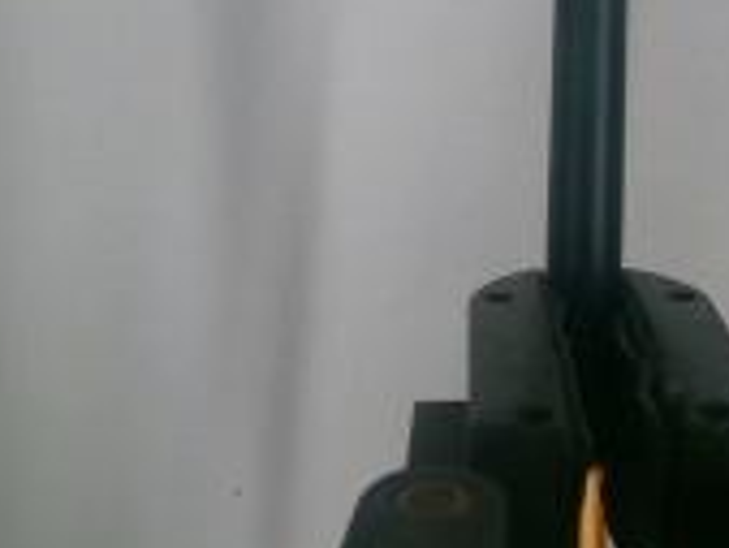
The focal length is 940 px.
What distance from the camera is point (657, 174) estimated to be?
0.584 feet

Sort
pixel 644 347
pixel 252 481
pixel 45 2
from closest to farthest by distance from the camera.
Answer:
pixel 644 347
pixel 45 2
pixel 252 481

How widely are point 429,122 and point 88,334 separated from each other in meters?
0.075

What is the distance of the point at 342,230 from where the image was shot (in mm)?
180

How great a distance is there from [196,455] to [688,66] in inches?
4.80

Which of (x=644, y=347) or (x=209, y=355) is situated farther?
(x=209, y=355)

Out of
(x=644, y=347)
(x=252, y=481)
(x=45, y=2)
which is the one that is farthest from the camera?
(x=252, y=481)

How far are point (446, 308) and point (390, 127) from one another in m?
0.037

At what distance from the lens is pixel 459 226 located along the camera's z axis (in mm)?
180

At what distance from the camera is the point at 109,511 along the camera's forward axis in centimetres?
19.3

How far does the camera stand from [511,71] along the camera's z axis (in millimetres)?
173

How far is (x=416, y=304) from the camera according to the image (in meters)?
0.184

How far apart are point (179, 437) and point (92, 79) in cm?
6.9

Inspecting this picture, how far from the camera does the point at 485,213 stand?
0.180 metres

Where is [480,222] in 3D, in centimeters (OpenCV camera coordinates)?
(2.3, -1.0, 18.0)

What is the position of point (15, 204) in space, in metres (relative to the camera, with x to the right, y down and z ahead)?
(-0.061, -0.012, 0.178)

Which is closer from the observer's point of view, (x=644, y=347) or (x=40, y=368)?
(x=644, y=347)

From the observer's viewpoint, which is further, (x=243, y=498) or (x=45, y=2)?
(x=243, y=498)

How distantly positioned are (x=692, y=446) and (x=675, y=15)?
124mm

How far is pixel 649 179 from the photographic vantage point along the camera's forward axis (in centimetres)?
17.8

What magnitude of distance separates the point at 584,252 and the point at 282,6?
10.2 centimetres

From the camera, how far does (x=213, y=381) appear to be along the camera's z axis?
18.7cm

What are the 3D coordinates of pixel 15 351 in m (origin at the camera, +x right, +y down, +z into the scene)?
(-0.064, 0.015, 0.185)
